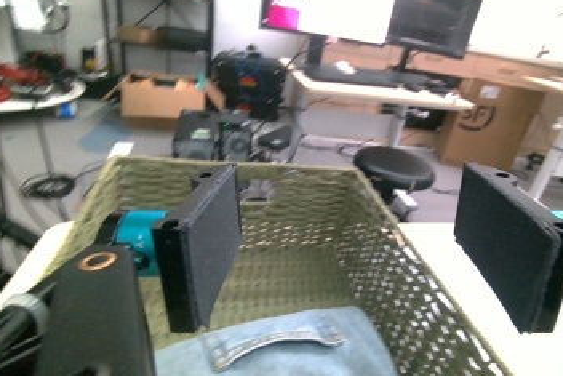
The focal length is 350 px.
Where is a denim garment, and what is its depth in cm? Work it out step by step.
Location: (317, 341)
Edges: (183, 341), (381, 341)
Size in the image = 381 - 183 = 198 px
Physical size ≈ 17.5 cm
Depth = focal length × physical size / size in the image = 350 × 17.5 / 198 = 30.9 cm
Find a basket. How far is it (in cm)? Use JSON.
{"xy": [327, 256], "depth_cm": 43.4}
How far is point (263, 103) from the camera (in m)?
2.79
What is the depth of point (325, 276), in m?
0.41
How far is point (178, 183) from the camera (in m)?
0.36
